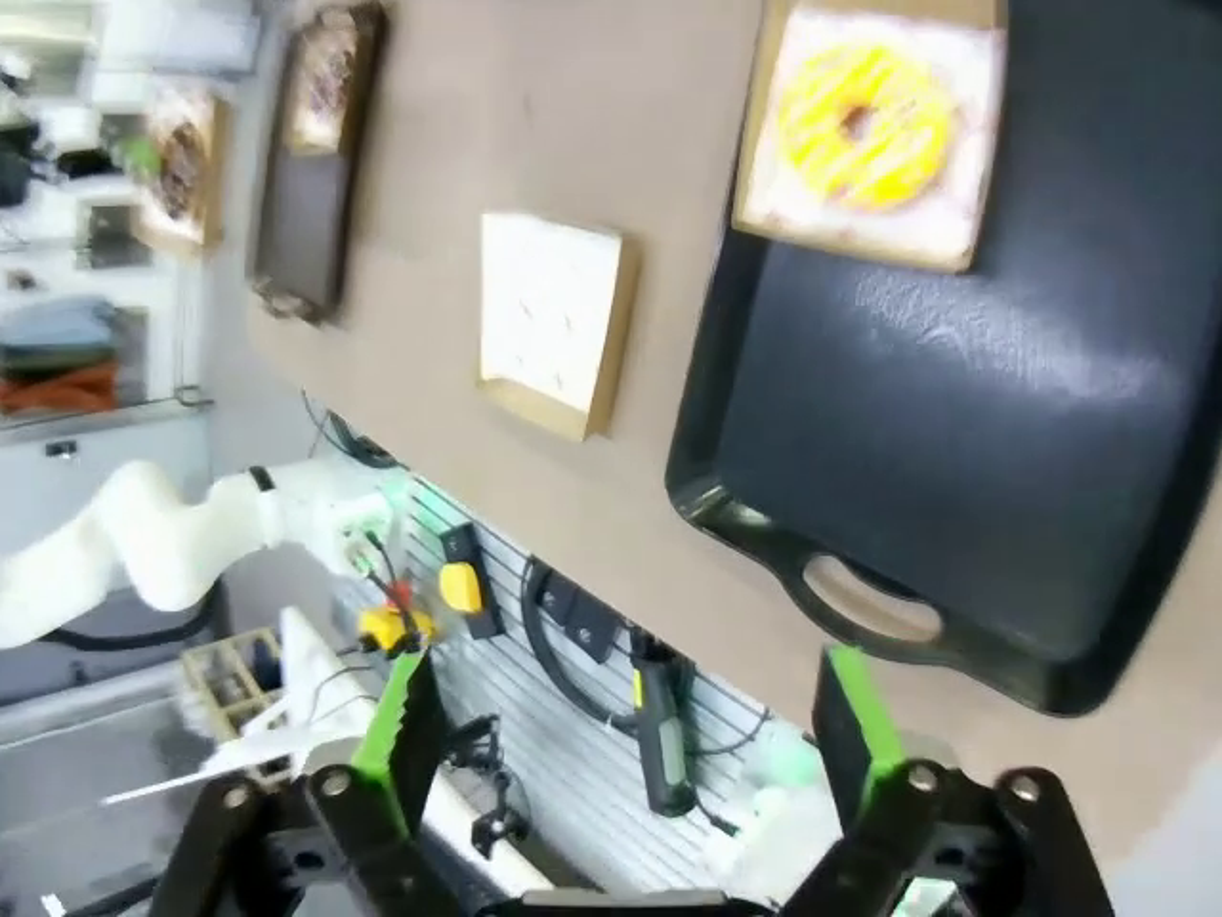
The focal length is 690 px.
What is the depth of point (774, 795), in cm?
59.7
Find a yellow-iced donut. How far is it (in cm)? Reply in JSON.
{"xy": [869, 117], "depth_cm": 29.1}
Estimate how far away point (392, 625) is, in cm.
93.6
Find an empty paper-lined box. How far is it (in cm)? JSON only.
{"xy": [554, 316], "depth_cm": 49.5}
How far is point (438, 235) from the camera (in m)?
0.590
